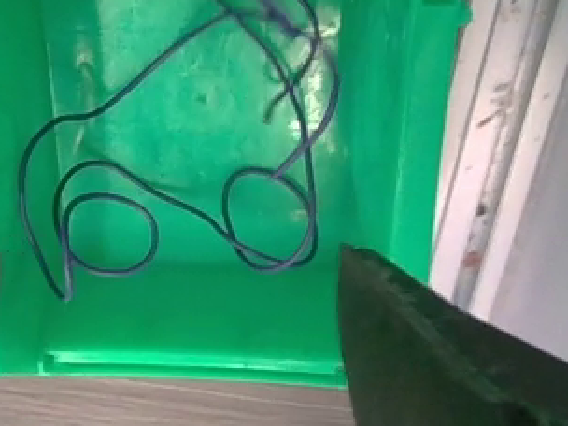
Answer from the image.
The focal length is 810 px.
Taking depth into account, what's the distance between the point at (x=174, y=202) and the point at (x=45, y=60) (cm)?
Close to 6.4 cm.
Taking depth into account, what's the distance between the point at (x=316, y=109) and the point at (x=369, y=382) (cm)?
Close to 14.4 cm.
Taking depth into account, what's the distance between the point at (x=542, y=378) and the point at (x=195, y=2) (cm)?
Close to 18.0 cm.
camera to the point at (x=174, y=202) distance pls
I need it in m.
It's roughly 0.271 m from the lens.
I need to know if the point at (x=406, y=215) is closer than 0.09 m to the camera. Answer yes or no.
No
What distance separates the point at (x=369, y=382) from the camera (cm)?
It's 12.6 cm away.
